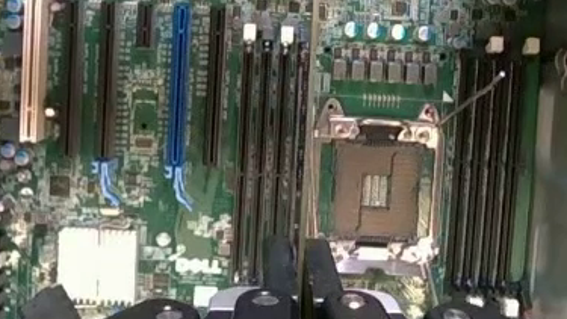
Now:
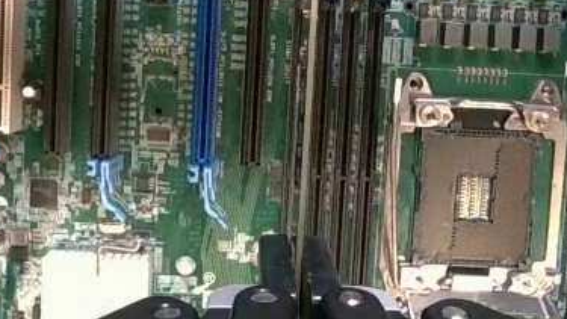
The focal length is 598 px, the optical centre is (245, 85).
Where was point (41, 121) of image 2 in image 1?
[58, 133]
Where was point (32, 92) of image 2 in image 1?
[52, 112]
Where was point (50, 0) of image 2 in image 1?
[65, 46]
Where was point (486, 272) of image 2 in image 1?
[384, 245]
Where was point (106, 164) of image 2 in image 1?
[105, 164]
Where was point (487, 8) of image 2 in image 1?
[385, 51]
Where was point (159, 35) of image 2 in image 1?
[144, 71]
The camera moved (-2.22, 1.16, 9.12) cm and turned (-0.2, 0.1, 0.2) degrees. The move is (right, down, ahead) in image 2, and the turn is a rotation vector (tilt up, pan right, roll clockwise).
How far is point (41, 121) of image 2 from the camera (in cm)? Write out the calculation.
Match in image 1: (58, 133)
Lens distortion: small
Without the rotation = (58, 133) rotated by (0.2, -0.1, -0.2) degrees = (57, 132)
Shift in x = 57 - 41 = 16 px
Pixels from centre = 57 - 245 = -188 px
Depth = (focal length × move right - pixels from centre × move ahead) / shift = (598 × (-2.22) - (-188) × 9.12) / 16 = (-1327.56 - (-1714.56)) / 16 = 387 / 16 = 24.2 cm
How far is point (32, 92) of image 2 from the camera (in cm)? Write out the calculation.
Match in image 1: (52, 112)
Lens distortion: small
Without the rotation = (52, 112) rotated by (0.2, -0.1, -0.2) degrees = (51, 111)
Shift in x = 51 - 32 = 19 px
Pixels from centre = 51 - 245 = -194 px
Depth = (focal length × move right - pixels from centre × move ahead) / shift = (598 × (-2.22) - (-194) × 9.12) / 19 = (-1327.56 - (-1769.28)) / 19 = 441.72 / 19 = 23.2 cm
